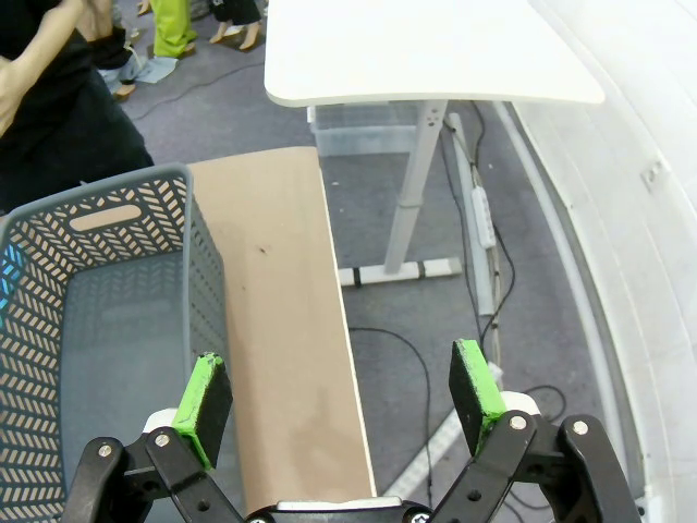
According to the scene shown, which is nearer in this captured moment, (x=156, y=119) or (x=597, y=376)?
(x=597, y=376)

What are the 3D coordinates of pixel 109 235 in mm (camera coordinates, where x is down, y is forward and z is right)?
(-35, 370, -262)

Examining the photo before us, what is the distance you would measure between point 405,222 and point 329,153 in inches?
23.78

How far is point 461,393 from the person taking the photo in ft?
0.38

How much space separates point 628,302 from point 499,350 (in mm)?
425

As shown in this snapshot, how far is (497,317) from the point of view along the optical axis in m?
1.14

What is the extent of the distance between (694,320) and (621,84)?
0.67 m

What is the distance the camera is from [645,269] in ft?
2.91

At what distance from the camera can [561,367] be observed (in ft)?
3.48

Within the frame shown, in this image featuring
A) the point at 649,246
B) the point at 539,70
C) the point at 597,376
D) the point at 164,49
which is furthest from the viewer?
the point at 164,49

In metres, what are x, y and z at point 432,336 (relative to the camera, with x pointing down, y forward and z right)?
(0.193, 1.100, 0.227)

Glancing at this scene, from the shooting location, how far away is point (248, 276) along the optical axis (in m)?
0.42

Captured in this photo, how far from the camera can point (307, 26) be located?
0.61 m

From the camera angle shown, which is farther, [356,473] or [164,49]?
[164,49]

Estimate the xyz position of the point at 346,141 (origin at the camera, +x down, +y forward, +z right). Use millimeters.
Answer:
(-459, 1383, -22)

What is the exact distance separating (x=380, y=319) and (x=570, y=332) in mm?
612

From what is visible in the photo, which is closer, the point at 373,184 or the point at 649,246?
the point at 649,246

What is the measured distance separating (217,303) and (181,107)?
149.7 centimetres

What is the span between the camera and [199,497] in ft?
0.24

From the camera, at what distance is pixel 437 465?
92.7cm

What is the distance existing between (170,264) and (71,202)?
142 millimetres

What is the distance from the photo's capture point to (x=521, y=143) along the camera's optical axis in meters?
1.43

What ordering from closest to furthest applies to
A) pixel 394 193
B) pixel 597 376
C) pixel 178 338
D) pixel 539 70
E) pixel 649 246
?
pixel 178 338, pixel 539 70, pixel 649 246, pixel 597 376, pixel 394 193
